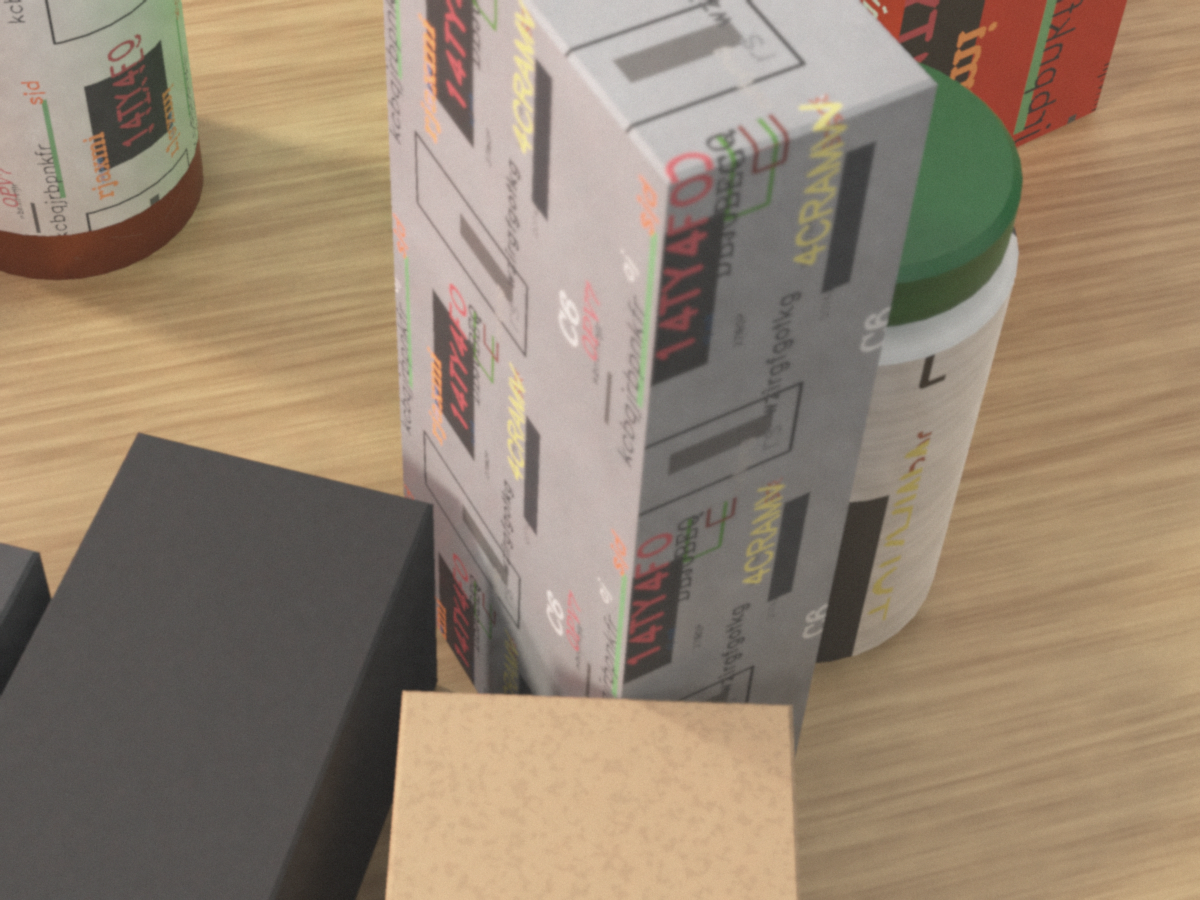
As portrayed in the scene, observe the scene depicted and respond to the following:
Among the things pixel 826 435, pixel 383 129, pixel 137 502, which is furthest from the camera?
pixel 383 129

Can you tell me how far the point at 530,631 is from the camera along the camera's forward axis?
0.41 metres

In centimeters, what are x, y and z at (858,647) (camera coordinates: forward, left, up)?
(46.3, -5.3, -4.0)

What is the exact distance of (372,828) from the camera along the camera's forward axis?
43.2 centimetres

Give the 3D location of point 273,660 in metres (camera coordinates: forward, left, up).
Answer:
(0.393, 0.056, -0.036)

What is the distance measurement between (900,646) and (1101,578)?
0.05 metres

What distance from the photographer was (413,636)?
1.402 feet

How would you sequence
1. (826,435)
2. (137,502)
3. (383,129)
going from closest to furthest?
1. (826,435)
2. (137,502)
3. (383,129)

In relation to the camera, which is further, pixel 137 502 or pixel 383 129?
pixel 383 129

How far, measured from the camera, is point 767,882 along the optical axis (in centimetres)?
35.8

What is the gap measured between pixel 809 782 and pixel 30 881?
0.524 ft

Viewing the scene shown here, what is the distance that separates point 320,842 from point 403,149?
11.9 centimetres

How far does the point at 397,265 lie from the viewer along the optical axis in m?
0.40

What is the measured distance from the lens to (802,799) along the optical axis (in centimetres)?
45.1

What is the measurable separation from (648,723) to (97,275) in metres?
0.22

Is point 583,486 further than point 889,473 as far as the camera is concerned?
No

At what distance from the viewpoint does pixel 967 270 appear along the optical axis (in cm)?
38.4

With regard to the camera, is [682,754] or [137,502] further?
[137,502]

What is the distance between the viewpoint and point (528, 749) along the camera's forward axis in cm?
37.1

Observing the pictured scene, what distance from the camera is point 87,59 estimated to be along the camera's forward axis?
481 mm

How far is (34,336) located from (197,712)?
16.1 centimetres

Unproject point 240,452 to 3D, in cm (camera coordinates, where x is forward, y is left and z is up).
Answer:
(49.9, 7.9, -0.1)
